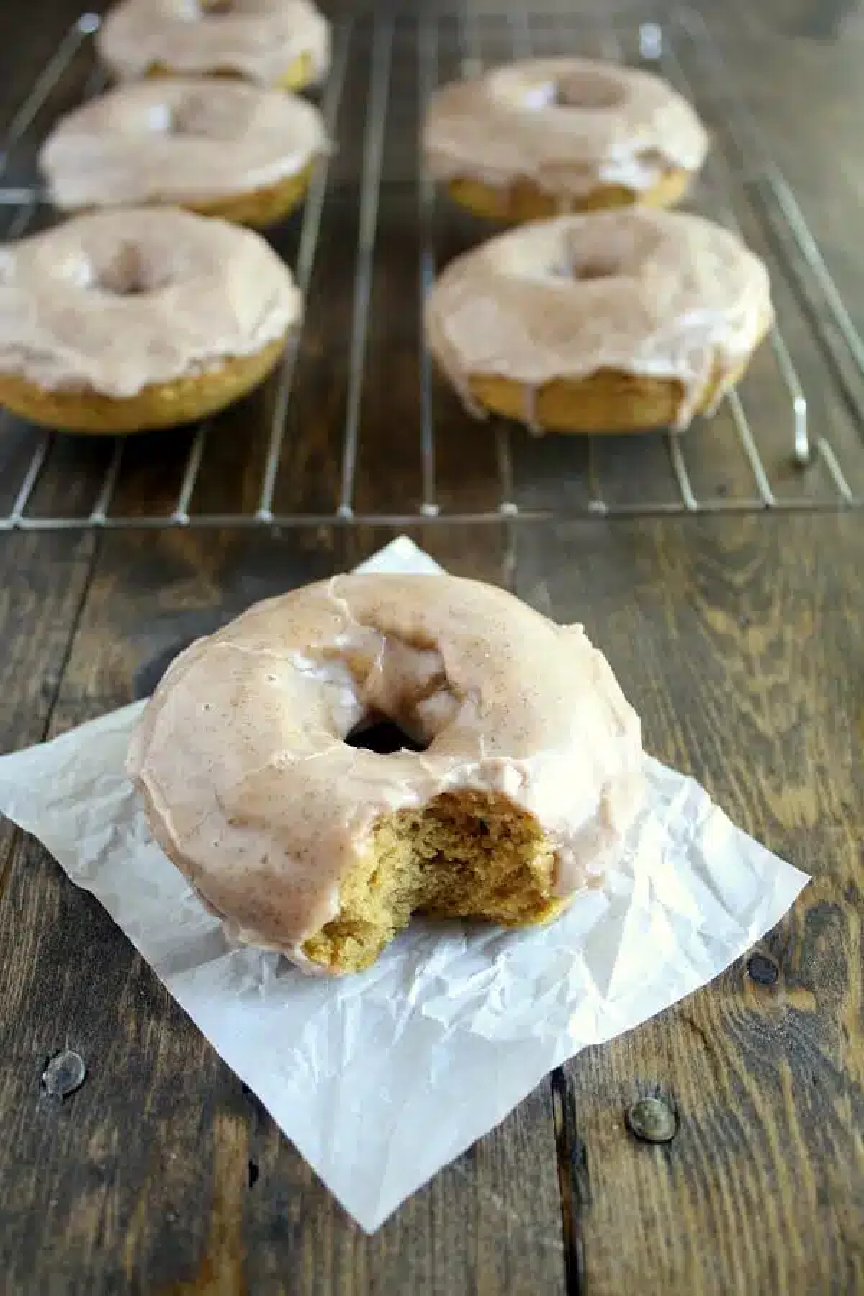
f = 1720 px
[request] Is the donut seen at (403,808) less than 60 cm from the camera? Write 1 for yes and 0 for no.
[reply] 1
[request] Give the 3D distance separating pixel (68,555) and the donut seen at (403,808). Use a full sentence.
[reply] distance from pixel (68,555) to the donut seen at (403,808) is roughly 13.1 cm
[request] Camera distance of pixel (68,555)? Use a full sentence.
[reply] From the viewpoint of this photo, pixel (68,555) is 37.0 cm away.
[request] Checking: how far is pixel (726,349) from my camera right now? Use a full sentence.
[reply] The scene depth at pixel (726,349) is 37.1 cm.
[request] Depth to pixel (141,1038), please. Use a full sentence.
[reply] Pixel (141,1038) lies at roughly 27.8 cm from the camera.
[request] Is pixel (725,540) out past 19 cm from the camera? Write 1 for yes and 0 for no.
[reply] 1
